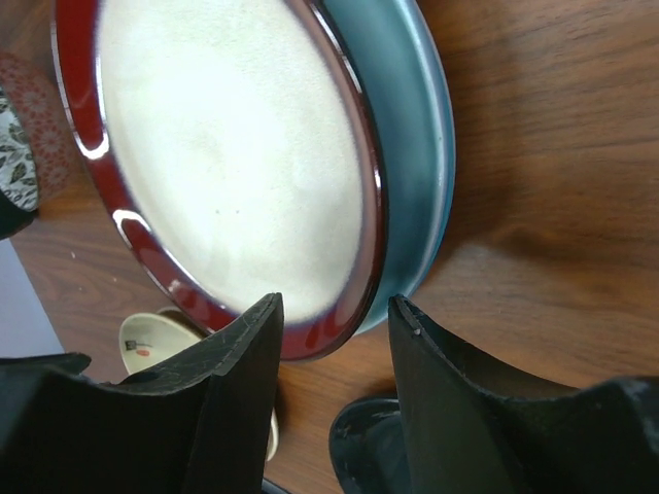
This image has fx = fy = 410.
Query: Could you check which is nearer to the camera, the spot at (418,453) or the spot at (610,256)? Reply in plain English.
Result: The nearer one is the spot at (418,453).
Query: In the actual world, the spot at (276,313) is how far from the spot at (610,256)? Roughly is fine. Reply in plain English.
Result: Roughly 0.12 m.
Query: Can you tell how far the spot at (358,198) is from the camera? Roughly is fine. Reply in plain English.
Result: 0.14 m from the camera.
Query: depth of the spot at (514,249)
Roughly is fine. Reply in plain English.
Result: Somewhere near 0.16 m.
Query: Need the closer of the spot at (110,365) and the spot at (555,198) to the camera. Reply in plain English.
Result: The spot at (555,198) is closest.
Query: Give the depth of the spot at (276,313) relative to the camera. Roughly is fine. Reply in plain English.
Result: It's 0.13 m away.
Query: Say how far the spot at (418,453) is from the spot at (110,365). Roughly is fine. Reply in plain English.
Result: Around 0.55 m, point to point.
